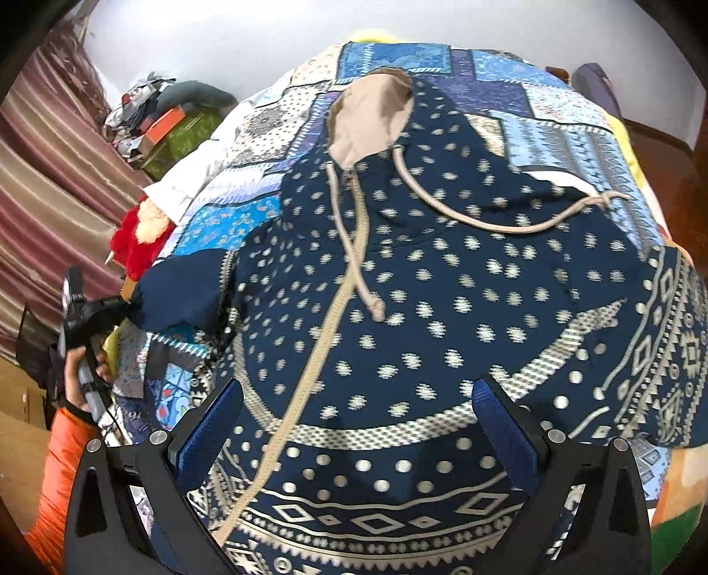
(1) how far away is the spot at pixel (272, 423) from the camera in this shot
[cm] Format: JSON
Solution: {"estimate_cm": 19.8}
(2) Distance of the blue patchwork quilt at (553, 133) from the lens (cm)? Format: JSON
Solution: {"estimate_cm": 22.1}
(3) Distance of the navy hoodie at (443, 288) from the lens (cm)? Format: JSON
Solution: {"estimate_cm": 19.9}
